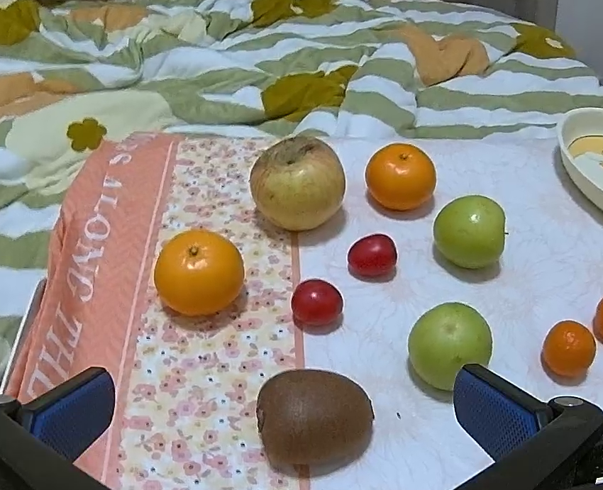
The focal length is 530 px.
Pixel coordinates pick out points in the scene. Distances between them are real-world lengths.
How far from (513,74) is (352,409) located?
38.28 inches

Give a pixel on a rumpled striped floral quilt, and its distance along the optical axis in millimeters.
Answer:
(157, 69), 986 millimeters

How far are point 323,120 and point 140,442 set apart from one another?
0.607 m

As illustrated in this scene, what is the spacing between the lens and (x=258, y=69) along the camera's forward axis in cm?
101.2

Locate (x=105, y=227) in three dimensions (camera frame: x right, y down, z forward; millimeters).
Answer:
(-155, -14, 400)

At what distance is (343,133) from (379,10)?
0.669m

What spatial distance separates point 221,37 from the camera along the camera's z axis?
3.731 feet

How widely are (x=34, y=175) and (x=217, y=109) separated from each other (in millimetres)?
321

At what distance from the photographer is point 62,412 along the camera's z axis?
0.110 meters

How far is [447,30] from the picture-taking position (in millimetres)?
1200

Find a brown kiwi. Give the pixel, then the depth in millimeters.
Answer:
[315, 418], 258 millimeters

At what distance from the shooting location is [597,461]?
0.287 ft

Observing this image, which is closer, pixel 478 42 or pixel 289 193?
pixel 289 193

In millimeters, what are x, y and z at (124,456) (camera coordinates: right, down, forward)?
(-100, 120, 274)

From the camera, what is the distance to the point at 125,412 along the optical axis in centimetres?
29.4

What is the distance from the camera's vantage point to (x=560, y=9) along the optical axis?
1.356m

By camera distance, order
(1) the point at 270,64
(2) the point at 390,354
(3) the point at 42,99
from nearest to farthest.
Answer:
(2) the point at 390,354 → (3) the point at 42,99 → (1) the point at 270,64

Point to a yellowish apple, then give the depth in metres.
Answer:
[297, 181], 0.370 metres

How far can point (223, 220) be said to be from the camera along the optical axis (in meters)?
0.417

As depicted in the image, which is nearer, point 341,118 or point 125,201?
point 125,201
